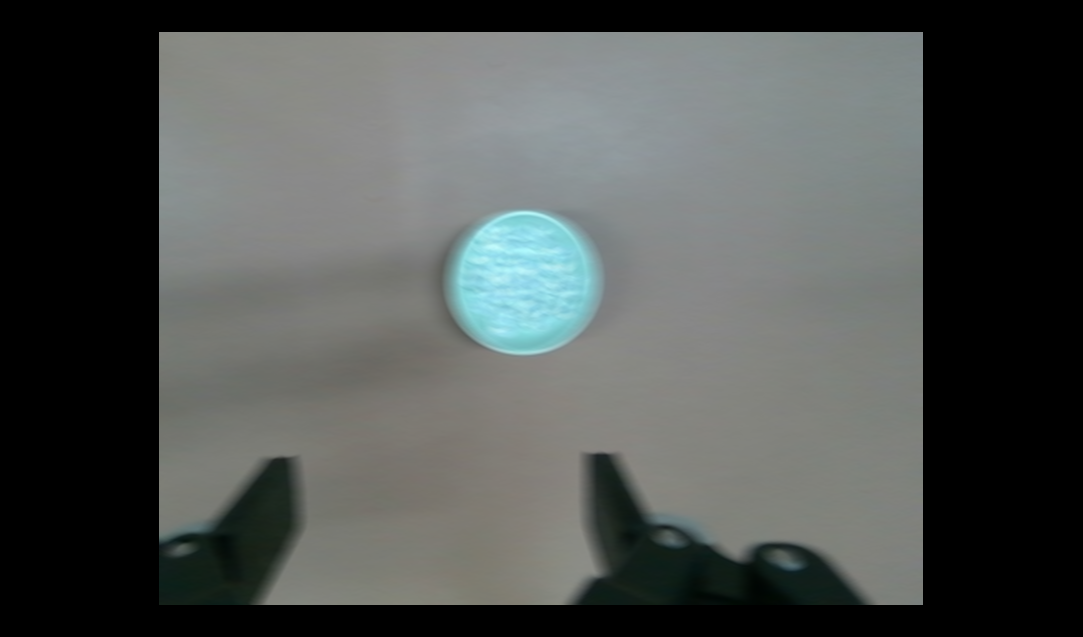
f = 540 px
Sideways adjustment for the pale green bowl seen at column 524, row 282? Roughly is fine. 0.06 metres right.
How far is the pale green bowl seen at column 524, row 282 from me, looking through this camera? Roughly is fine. 0.53 metres.
